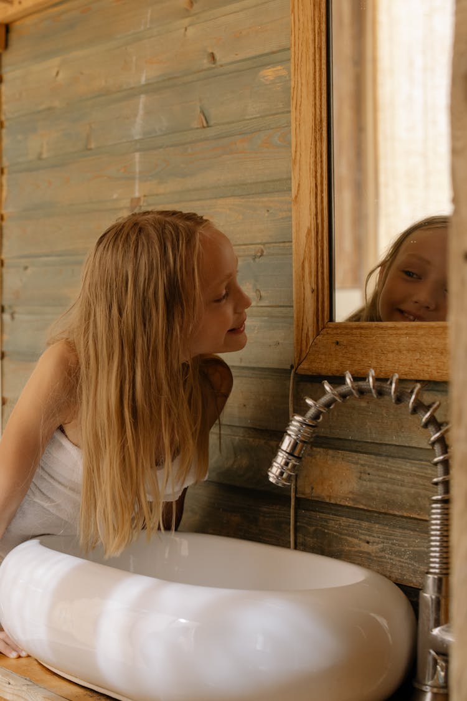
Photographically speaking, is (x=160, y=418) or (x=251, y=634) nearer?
(x=251, y=634)

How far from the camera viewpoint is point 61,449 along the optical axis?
1.37 m

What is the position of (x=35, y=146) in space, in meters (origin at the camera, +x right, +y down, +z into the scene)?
(-0.49, -0.51, 1.99)

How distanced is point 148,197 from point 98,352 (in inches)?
20.4

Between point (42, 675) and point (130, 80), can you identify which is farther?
point (130, 80)

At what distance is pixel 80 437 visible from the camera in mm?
1349

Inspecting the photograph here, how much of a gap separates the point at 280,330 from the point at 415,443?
35 centimetres

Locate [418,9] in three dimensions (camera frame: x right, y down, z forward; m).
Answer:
(0.28, -0.51, 1.20)

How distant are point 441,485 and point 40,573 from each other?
1.85 feet

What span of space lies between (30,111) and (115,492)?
116cm

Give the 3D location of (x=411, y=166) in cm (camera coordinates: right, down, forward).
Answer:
(27, -28, 121)

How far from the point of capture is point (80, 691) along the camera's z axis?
1.11 metres

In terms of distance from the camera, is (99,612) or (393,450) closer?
(99,612)

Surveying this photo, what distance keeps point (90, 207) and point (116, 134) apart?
177 mm

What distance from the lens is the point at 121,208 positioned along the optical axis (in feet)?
5.77

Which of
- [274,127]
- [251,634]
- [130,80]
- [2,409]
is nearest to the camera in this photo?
[251,634]

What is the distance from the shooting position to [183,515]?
1.63 meters

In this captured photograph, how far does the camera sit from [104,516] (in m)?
1.27

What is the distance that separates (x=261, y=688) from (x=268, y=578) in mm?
357

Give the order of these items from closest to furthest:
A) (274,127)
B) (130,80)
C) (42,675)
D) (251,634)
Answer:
(251,634) < (42,675) < (274,127) < (130,80)

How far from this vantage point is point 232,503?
1542 millimetres

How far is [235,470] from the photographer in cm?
154

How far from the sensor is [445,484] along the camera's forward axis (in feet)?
3.33
